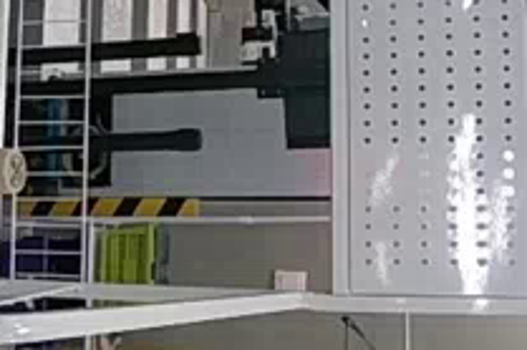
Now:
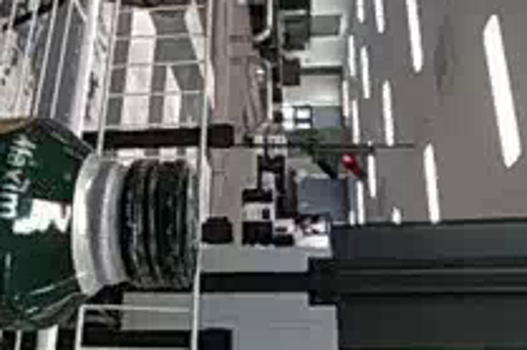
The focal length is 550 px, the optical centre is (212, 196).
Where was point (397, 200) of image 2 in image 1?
hidden
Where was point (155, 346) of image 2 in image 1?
[139, 149]
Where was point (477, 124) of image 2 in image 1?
out of view
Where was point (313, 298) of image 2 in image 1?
[260, 92]
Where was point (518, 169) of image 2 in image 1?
out of view
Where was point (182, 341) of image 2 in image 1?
[160, 142]
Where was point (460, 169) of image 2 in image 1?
out of view
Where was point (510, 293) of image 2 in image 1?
hidden
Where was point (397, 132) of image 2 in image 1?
out of view
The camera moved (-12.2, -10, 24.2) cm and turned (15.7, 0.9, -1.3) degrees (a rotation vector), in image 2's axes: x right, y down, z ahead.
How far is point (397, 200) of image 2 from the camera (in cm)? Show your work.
Same point in image 1: hidden, so can't triangulate
Estimated depth: about 743.1 cm
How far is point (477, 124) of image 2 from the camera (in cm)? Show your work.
Same point in image 1: out of view, so can't triangulate
Estimated depth: about 473.1 cm
